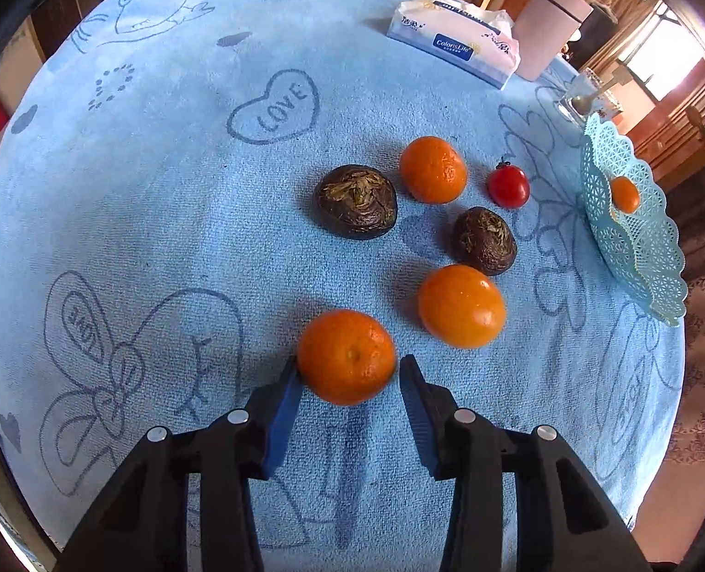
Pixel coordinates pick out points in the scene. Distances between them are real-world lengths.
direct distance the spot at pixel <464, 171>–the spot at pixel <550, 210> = 100 mm
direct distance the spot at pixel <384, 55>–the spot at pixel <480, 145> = 119 mm
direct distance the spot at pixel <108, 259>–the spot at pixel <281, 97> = 152 mm
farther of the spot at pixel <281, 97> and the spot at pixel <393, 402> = the spot at pixel <281, 97>
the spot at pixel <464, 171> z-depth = 136 mm
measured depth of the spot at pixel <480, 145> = 177 mm
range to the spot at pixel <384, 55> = 187 mm
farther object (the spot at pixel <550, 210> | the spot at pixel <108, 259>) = the spot at pixel <550, 210>
